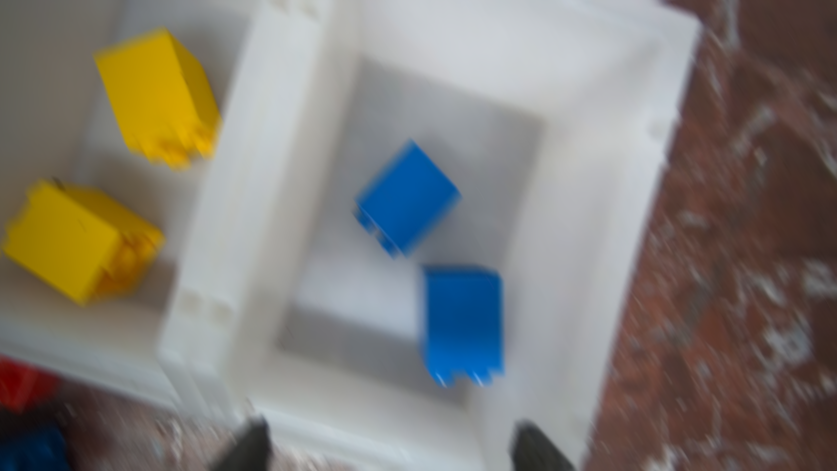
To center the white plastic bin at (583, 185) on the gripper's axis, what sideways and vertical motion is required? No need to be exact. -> 7 cm to the right; 4 cm up
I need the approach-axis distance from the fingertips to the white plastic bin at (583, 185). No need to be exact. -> About 6 cm
